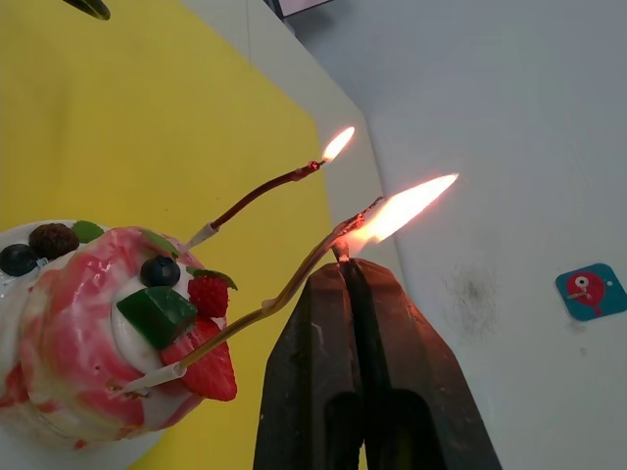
### what is distance of the spot at <337, 271> to the camera
Use inches.
3.4 in.

### So how far away from us is the spot at <25, 74> in this picture (inches)?
8.6 in.

### Report the point-to-point distance between the spot at <42, 429> and the spot at <415, 352>. Use inches.
6.2 in.

